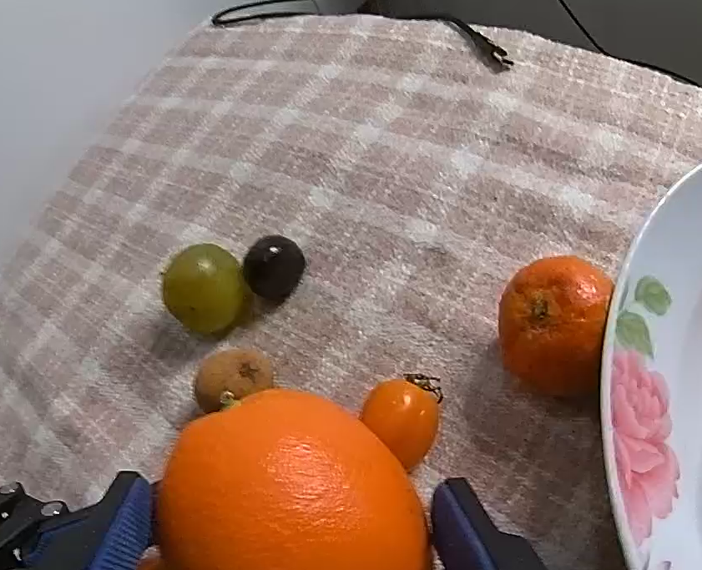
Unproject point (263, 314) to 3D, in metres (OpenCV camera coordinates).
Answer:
(-0.034, 0.011, 0.198)

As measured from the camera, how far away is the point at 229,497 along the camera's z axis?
9.3 centimetres

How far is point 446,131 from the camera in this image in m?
0.21

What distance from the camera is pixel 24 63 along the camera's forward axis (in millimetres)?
272

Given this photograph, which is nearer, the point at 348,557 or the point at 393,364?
the point at 348,557

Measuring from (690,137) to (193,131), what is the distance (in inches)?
9.91

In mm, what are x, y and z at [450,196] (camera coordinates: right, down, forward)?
(39, -35, 197)

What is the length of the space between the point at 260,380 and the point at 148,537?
0.08 metres

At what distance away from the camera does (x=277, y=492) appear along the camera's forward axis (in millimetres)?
93

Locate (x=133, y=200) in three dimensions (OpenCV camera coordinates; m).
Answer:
(-0.117, -0.049, 0.262)

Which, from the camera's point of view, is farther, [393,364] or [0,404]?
[0,404]

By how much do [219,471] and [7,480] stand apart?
0.18 meters

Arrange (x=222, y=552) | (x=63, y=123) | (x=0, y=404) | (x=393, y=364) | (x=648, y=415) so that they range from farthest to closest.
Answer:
(x=63, y=123)
(x=0, y=404)
(x=393, y=364)
(x=648, y=415)
(x=222, y=552)

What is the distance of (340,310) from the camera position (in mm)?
188

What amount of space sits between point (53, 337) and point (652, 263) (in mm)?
258

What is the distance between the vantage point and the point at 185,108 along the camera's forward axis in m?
0.29

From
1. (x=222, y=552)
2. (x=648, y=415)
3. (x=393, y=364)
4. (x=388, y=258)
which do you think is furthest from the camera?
(x=388, y=258)

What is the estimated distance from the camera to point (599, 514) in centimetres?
12.6

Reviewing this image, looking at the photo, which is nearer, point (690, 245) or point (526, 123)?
point (690, 245)

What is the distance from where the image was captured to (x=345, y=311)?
18.6 centimetres

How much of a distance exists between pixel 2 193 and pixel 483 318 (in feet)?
1.03

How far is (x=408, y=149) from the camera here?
21.5cm

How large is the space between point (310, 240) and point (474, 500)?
0.13m
